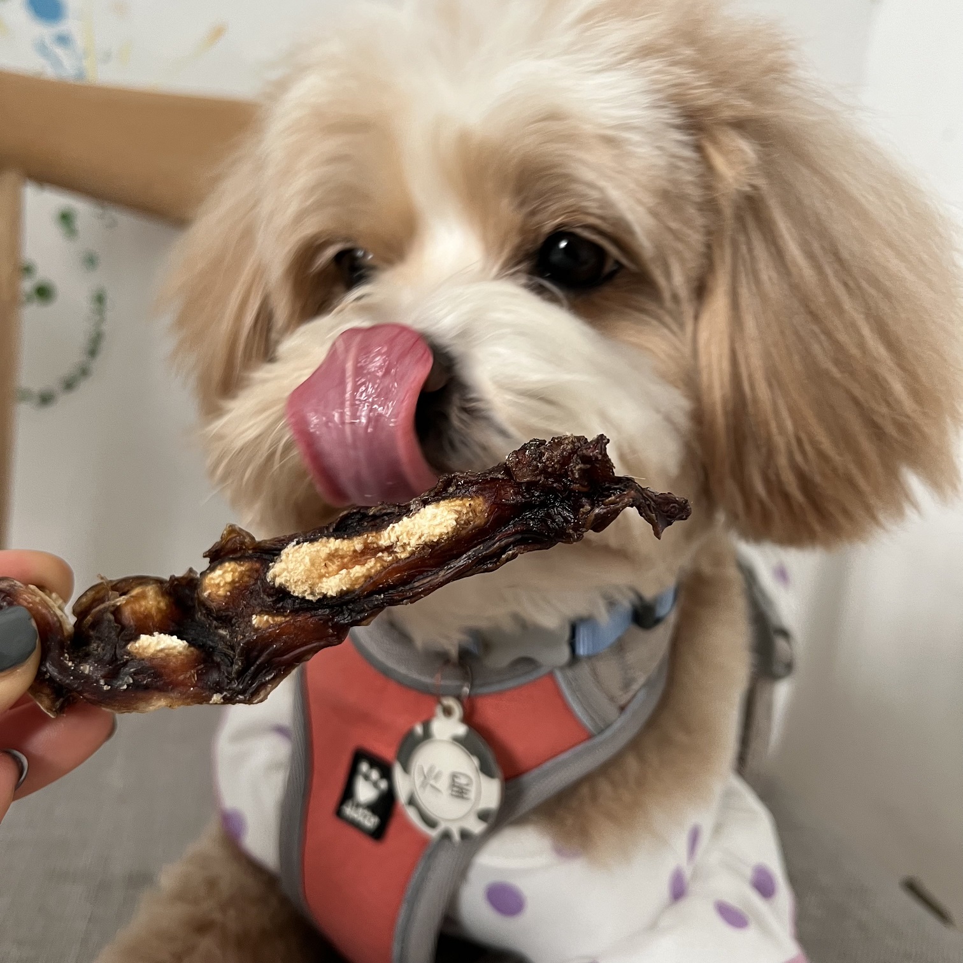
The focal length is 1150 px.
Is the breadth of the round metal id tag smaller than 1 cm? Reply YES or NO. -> NO
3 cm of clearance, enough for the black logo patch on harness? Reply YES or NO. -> YES
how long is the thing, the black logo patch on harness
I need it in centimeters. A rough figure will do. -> 2 cm
